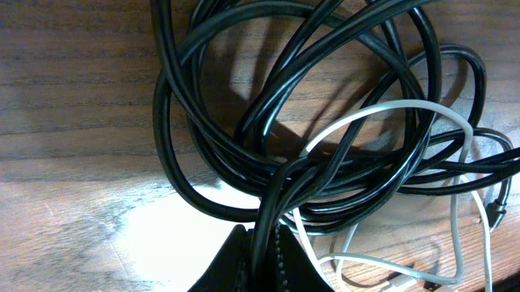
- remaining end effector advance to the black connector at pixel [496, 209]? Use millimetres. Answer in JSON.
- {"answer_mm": 84}
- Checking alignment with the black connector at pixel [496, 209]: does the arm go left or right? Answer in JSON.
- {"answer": "right"}
